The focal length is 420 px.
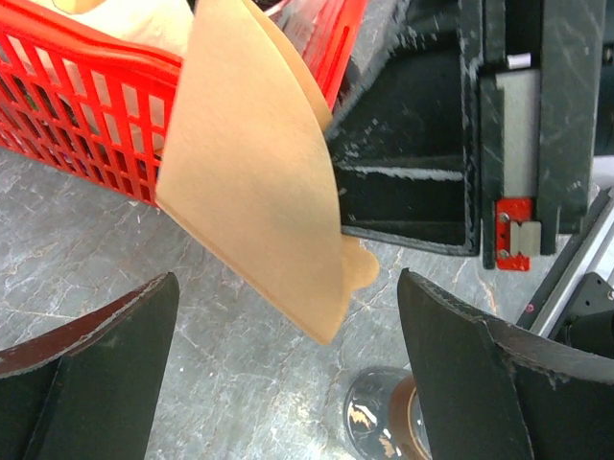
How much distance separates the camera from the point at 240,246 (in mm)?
173

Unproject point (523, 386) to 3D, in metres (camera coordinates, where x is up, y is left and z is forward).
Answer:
(-0.027, -0.037, 0.072)

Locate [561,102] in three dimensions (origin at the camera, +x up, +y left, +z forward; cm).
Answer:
(2.7, -5.3, 8.8)

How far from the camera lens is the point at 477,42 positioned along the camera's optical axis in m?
0.099

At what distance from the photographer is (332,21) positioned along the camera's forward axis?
0.785 feet

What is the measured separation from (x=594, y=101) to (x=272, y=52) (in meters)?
0.093

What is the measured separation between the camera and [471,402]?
0.299 ft

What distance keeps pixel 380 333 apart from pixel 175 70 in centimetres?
32.8

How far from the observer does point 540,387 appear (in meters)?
0.067

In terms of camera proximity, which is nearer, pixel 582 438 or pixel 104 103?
pixel 582 438

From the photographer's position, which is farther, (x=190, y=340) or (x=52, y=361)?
(x=190, y=340)

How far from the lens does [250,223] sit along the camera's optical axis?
0.166 metres

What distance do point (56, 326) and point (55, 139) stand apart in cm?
15.5

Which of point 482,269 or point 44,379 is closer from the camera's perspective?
point 44,379

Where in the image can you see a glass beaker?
(380,425)

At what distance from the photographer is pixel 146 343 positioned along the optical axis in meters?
0.112

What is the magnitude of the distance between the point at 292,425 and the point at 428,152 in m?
0.312

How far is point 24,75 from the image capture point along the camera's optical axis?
239mm
